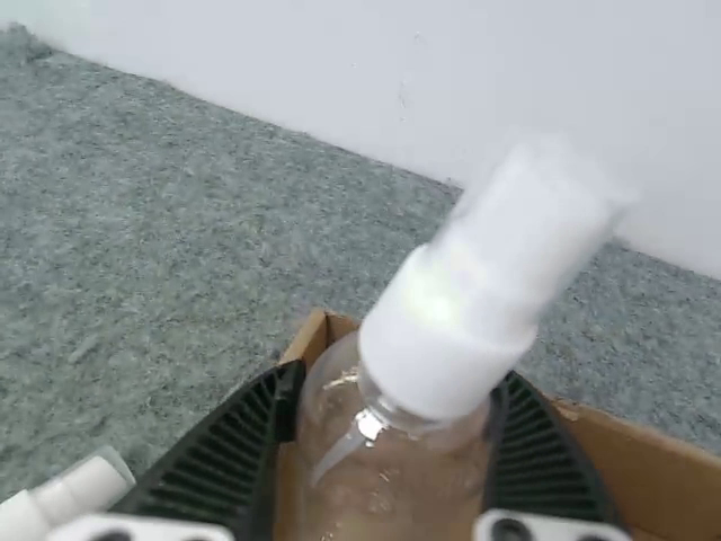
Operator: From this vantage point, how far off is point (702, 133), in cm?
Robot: 36.0 centimetres.
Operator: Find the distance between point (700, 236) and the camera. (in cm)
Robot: 41.0 centimetres.
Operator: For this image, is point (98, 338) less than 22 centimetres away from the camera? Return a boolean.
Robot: False
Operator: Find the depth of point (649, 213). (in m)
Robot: 0.415 metres.
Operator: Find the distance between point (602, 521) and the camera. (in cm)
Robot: 8.2 centimetres.
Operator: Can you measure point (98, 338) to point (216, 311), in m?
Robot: 0.068 metres.
